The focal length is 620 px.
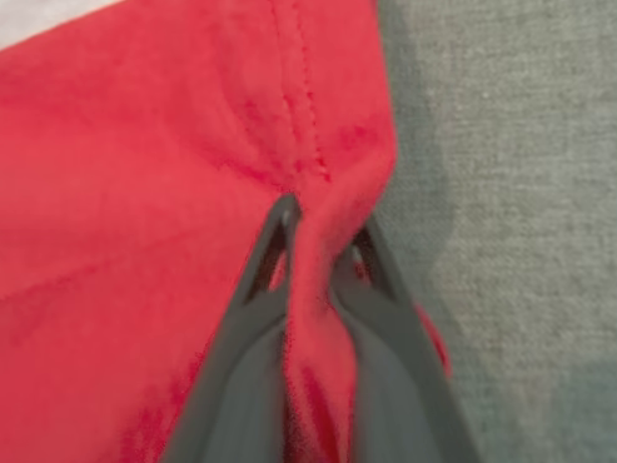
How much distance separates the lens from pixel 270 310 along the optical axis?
7.7cm

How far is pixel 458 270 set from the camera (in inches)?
4.42

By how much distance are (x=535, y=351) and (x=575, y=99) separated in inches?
1.81

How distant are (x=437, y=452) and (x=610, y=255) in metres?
0.06

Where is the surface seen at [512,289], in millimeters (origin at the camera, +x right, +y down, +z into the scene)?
(35, 10, 109)

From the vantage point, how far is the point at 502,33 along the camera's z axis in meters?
0.12

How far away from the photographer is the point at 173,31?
0.13 m

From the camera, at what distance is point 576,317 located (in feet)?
0.34

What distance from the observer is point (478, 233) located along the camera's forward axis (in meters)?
0.11

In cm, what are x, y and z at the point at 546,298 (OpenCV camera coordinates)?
(4.0, 1.1, 10.7)

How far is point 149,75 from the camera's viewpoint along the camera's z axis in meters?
0.13

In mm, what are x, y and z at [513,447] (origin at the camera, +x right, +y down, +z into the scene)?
(33, 35, 104)

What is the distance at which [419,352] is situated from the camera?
7.2cm

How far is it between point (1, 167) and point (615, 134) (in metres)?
0.13

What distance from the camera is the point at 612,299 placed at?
0.341ft
